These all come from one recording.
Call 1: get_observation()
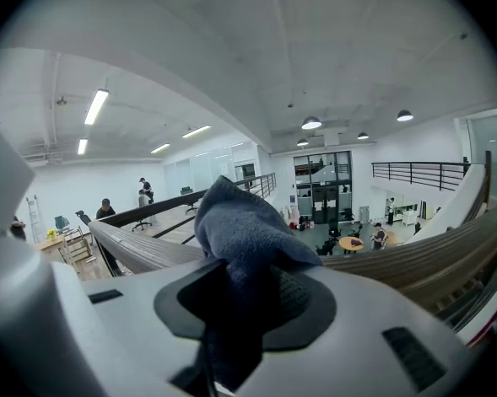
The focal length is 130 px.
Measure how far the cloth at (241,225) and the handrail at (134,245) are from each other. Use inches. roughly 41.0 inches
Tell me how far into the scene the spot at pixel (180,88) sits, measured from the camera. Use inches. roughly 40.7 inches
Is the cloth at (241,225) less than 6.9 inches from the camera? yes
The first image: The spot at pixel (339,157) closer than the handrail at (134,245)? no
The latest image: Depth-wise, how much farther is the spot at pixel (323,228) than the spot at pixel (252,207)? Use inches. roughly 281.0 inches
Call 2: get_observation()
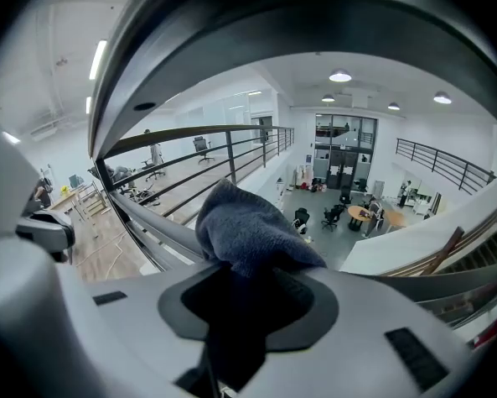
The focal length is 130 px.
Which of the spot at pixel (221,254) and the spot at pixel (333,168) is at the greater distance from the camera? the spot at pixel (333,168)
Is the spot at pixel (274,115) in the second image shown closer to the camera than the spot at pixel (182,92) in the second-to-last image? no
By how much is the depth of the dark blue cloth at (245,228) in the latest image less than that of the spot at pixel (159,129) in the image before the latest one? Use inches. 172.5 inches
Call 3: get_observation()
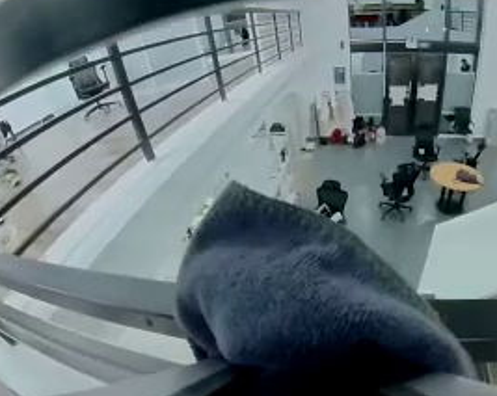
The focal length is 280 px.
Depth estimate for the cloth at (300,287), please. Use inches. roughly 3.5 inches
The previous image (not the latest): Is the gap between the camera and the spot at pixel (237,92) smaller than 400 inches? yes
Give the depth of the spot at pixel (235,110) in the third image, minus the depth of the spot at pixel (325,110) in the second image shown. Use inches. -108.2 inches
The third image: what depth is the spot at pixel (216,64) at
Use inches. roughly 107.8 inches
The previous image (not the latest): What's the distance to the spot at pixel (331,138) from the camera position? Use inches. roughly 243.5 inches
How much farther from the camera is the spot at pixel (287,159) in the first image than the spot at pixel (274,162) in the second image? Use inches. 169.3 inches
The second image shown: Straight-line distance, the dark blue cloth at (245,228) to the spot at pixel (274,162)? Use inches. roughly 133.5 inches
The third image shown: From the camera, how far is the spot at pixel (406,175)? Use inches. roughly 171.5 inches
